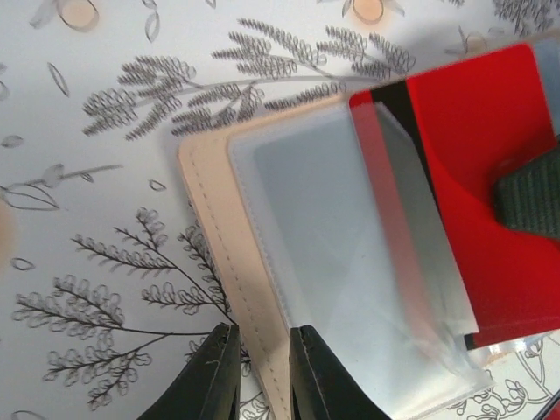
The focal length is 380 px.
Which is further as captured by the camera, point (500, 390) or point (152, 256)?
point (500, 390)

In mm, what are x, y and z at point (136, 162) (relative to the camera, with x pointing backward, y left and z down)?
(-99, 38, -13)

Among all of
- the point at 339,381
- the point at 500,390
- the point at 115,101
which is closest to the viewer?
the point at 339,381

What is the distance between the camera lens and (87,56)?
0.095 m

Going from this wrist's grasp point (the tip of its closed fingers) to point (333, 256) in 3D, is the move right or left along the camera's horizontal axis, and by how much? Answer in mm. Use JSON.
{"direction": "right", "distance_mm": 19}

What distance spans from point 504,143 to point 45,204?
0.416 feet

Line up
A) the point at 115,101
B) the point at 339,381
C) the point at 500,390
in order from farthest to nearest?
the point at 500,390, the point at 115,101, the point at 339,381

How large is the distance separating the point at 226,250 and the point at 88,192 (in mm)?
39

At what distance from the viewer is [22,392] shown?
8.7 cm

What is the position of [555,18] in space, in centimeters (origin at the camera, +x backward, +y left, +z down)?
(-15.8, -11.1, -7.7)

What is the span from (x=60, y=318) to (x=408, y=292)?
0.097 metres

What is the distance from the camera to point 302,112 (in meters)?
0.115

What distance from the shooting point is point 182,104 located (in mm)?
103

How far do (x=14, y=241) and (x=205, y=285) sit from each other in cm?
4.8

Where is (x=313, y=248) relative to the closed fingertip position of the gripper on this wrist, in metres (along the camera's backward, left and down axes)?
(-0.016, -0.013, -0.023)

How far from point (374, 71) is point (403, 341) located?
0.086m

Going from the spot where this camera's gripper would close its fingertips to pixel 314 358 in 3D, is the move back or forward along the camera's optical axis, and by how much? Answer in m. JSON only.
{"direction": "back", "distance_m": 0.023}

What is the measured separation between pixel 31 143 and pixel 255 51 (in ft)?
0.216

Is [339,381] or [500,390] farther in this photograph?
[500,390]

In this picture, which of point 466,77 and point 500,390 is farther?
point 500,390

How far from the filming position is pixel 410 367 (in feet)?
0.385

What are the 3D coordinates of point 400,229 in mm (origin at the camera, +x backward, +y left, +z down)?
(-116, -36, 6)

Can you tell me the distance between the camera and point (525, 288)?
0.115m

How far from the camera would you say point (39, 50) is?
0.299ft

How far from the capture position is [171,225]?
101mm

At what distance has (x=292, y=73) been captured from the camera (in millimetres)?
116

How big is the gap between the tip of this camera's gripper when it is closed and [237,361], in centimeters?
0.9
